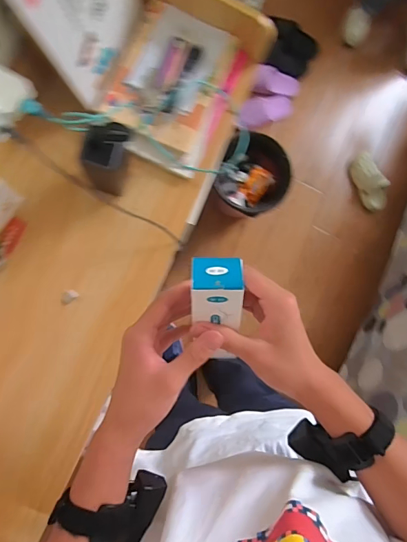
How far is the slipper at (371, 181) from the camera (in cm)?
162.5
